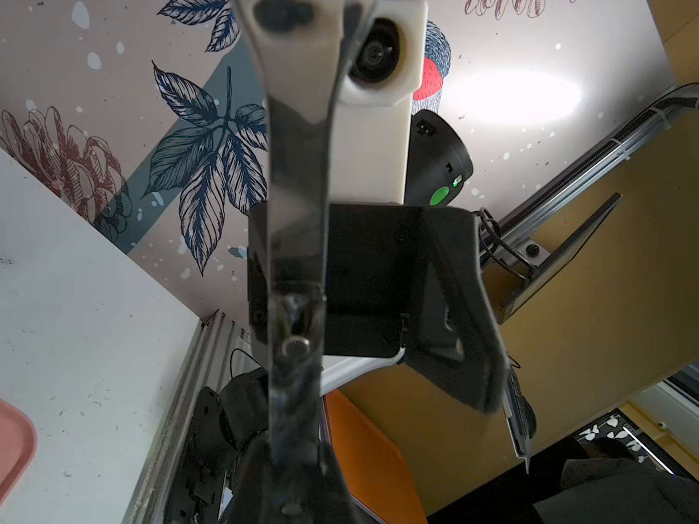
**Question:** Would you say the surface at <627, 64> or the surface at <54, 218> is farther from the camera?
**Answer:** The surface at <627, 64>

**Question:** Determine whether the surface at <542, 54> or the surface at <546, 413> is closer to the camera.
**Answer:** The surface at <542, 54>

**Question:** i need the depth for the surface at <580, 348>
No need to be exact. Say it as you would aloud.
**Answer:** Ninety-two centimetres

